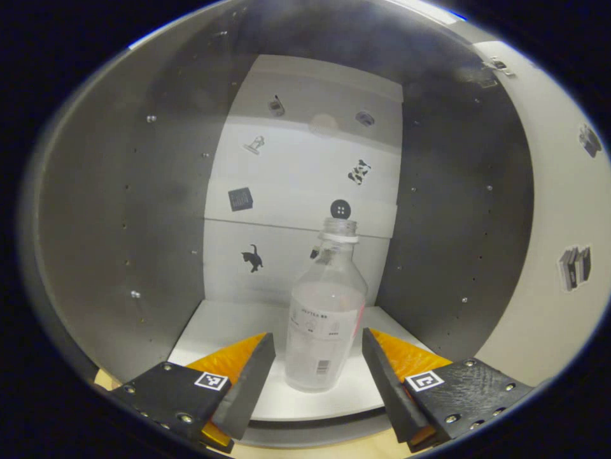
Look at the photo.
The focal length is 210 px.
The spot at pixel (354,219) is how far from the camera (centimetres)? Return JSON.
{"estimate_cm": 38.8}

What is the distance between the camera and the spot at pixel (379,291) (centimetres)? Return JSON.
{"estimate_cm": 41.6}

How far is the spot at pixel (198,291) from me, looking through this camera (centimetres)? Return JSON.
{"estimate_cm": 32.7}

